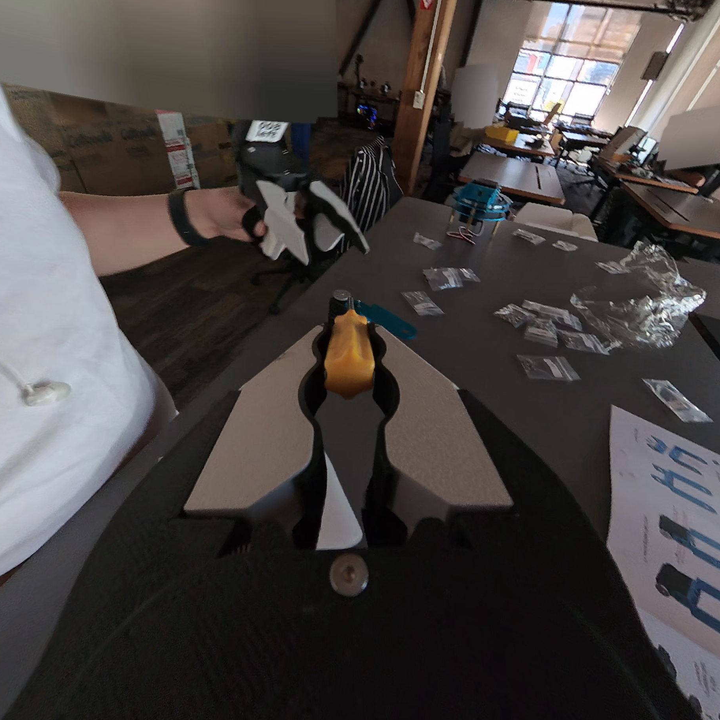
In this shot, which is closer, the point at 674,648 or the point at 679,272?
the point at 674,648

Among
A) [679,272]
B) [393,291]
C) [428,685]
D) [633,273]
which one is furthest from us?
[679,272]

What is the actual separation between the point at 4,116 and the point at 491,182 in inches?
27.55

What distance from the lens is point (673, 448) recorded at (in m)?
0.331

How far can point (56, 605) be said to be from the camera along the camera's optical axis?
0.184m

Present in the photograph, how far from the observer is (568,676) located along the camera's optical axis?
0.042 meters

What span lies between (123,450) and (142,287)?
2.315 metres

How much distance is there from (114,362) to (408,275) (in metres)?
0.418

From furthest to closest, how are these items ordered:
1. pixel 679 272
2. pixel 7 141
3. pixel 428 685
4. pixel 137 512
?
pixel 679 272
pixel 7 141
pixel 137 512
pixel 428 685

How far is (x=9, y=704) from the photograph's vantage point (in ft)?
0.514

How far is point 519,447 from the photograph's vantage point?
0.078 m

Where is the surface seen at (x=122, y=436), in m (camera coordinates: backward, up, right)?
(-0.265, -0.064, -0.200)

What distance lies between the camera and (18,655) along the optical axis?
6.63 inches

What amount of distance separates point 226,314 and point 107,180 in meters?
1.178

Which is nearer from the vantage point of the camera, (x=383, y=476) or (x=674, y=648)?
(x=383, y=476)

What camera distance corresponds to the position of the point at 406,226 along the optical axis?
0.691 metres

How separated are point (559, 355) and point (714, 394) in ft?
0.607

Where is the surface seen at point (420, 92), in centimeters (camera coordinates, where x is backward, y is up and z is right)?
(-300.9, 257.8, 57.9)

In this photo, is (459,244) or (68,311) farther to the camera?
(459,244)

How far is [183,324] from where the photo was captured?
6.272ft

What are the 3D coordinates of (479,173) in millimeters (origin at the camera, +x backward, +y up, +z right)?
(-2511, 1485, 950)

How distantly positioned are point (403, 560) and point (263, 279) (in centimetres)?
251.5

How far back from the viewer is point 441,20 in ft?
8.862
